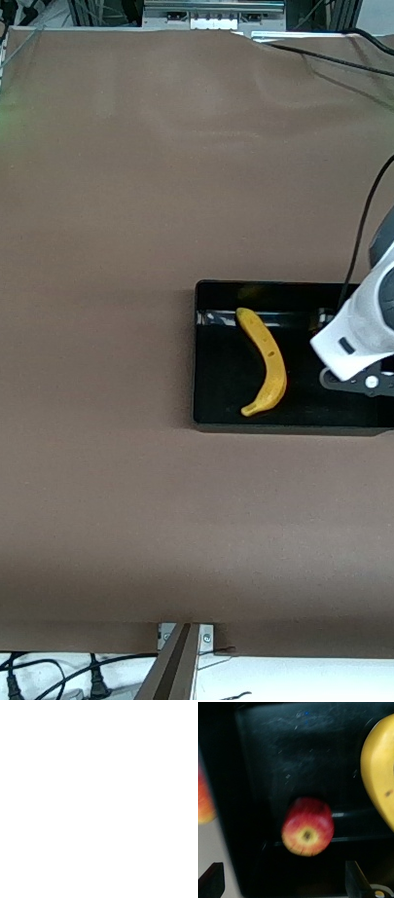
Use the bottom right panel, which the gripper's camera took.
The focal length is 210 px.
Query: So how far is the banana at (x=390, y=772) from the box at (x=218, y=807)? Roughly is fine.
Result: 200 mm.
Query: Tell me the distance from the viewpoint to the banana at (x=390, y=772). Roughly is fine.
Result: 248 mm.
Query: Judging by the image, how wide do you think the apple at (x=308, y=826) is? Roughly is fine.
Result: 65 mm.
